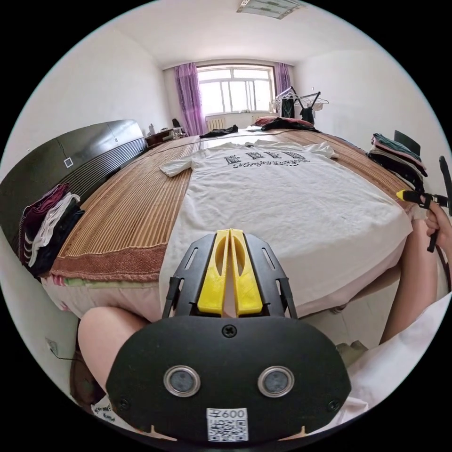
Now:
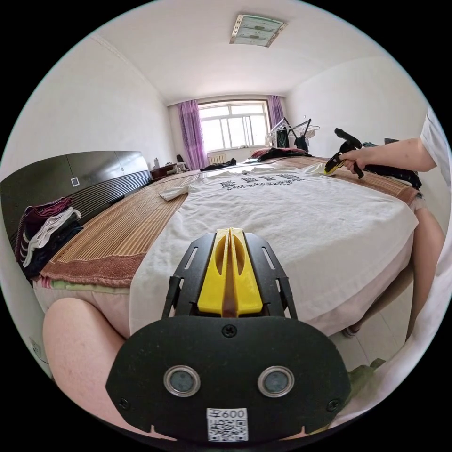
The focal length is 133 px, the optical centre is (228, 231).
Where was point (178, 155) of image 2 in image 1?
[174, 119]
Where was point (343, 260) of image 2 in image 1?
[337, 260]
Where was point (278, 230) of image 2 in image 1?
[287, 226]
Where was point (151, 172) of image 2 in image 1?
[146, 139]
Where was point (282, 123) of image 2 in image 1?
[289, 92]
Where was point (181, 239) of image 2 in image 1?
[198, 229]
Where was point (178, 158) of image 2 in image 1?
[174, 122]
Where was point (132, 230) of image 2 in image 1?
[142, 215]
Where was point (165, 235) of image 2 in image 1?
[181, 224]
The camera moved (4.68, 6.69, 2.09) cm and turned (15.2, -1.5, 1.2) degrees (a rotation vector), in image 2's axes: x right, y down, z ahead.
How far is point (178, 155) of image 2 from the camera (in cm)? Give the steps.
Match in image 1: (174, 119)
Lens distortion: too large to triangulate
Depth by eye ≈ 508.1 cm
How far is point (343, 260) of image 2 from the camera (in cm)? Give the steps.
Match in image 1: (337, 260)
Lens distortion: too large to triangulate
Depth by eye ≈ 18.3 cm
